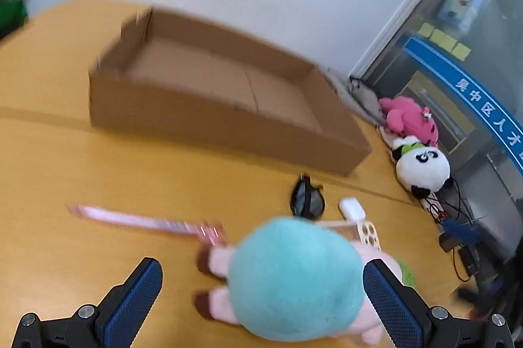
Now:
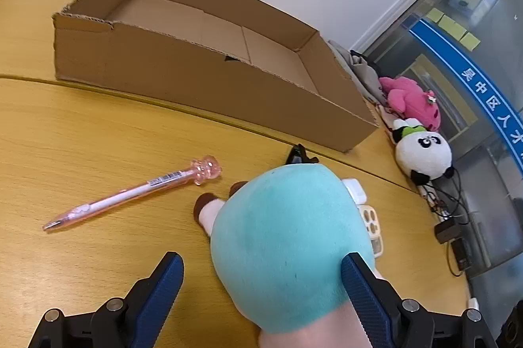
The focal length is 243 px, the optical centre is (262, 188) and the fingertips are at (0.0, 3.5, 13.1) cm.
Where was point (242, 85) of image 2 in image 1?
[250, 129]
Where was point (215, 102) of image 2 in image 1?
[228, 143]
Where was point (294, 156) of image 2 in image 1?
[300, 185]
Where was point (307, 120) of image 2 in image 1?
[309, 152]
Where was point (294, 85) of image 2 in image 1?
[295, 127]
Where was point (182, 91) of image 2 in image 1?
[200, 133]
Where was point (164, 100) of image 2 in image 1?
[184, 138]
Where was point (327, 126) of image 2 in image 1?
[327, 156]
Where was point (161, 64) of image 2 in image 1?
[183, 114]
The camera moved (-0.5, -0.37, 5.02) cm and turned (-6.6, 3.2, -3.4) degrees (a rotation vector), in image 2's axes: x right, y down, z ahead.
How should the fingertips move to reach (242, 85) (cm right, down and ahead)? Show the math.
Match in image 1: (250, 129)
Lens distortion: too large to triangulate
Depth by eye ~ 23.4 cm
Right of the camera ~ -2.1 cm
Down from the camera ~ -10.6 cm
Offset = (right, down, depth) - fingertips = (-2.1, -10.6, 23.4) - (0.0, 3.5, 13.1) = (-2.1, -14.1, 10.3) cm
Between the fingers? no
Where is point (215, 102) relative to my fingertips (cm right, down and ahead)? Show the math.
Match in image 1: (228, 143)
Lens distortion: small
Corrected for the turn = (228, 143) rotated by (6.6, -3.2, 3.4) degrees = (217, 110)
Disparity in y = 110 - 102 = 8 px, too small to triangulate
Depth by eye ~ 25.3 cm
Right of the camera ~ -5.2 cm
Down from the camera ~ -9.4 cm
Offset = (right, down, depth) - fingertips = (-5.2, -9.4, 25.3) - (0.0, 3.5, 13.1) = (-5.2, -12.9, 12.2) cm
Between the fingers? no
